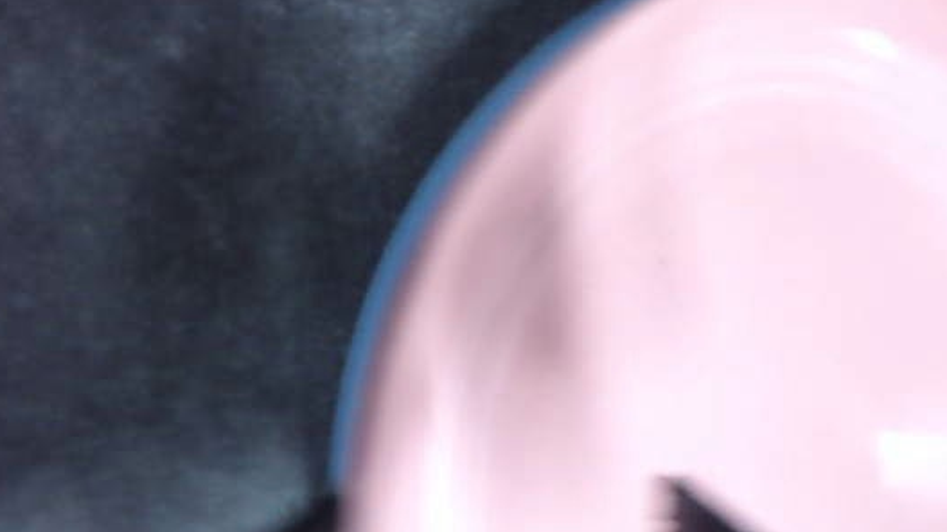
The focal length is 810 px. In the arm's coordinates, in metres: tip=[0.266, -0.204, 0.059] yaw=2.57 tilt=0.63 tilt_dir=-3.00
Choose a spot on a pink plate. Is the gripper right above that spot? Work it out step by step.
Pink plate: pixel (748, 290)
Where the gripper would land: (445, 479)
Gap right in the image ≈ 0.077 m
Gap up in the image ≈ 0.035 m
Image right, in the arm's axes = (cos(yaw), sin(yaw)) = (cos(2.57), sin(2.57)) = (-0.841, 0.541)
Image up, in the arm's axes = (-sin(yaw), cos(yaw)) = (-0.541, -0.841)
Move = gap right · image right + gap up · image up = 0.077 · (-0.841, 0.541) + 0.035 · (-0.541, -0.841) = (-0.084, 0.012) m
Goal = tip + move = (0.266, -0.204) + (-0.084, 0.012) = (0.182, -0.192) m
Length of the move = √((-0.084)² + 0.012²) = 0.085 m
Lined up (within 0.02 m)? 0.085 ≥ 0.02, so no
